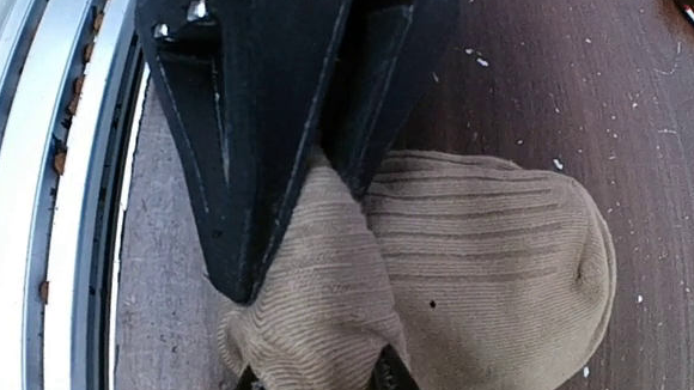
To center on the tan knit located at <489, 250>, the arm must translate right.
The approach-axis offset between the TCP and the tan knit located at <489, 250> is 3.0 cm.
